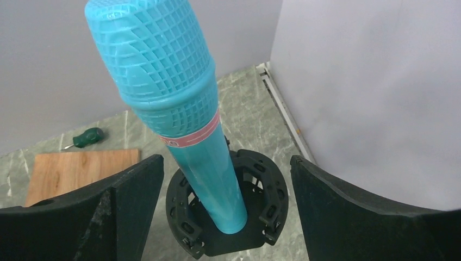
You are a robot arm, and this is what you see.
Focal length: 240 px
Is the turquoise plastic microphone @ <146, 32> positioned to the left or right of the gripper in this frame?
left
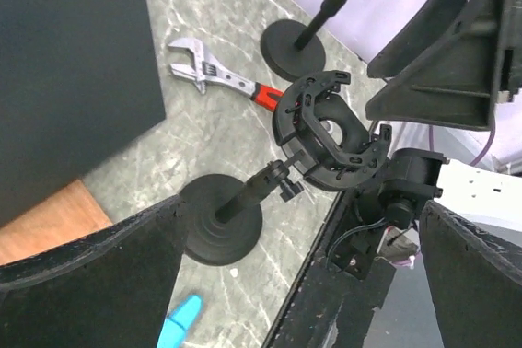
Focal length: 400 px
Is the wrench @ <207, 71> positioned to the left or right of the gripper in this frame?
left
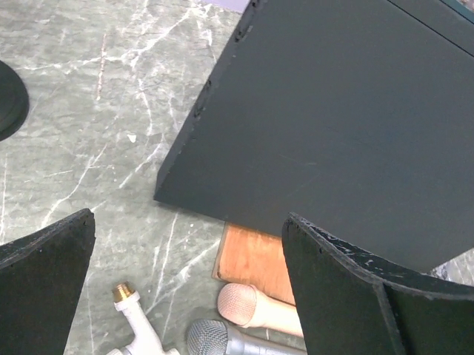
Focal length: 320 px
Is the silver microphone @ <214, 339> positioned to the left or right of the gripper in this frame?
right
